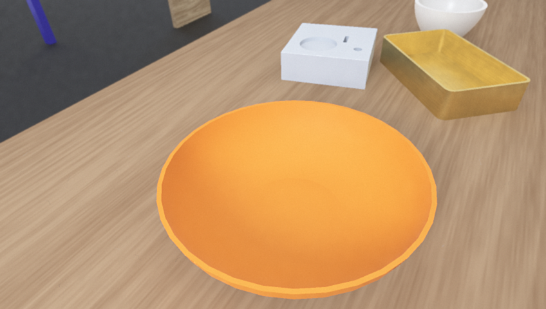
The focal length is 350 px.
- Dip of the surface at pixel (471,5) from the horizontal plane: 77 deg
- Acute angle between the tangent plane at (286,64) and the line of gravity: 0 deg
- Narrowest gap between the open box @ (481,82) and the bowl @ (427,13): 13 millimeters
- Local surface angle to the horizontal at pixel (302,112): 70 deg
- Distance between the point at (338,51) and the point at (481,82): 180 millimeters
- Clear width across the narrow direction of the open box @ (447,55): 91 millimeters
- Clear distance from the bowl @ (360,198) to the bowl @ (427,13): 289 millimeters
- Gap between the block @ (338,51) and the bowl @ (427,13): 80 millimeters
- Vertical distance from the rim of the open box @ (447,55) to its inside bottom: 32 millimeters
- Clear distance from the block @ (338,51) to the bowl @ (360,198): 126 millimeters
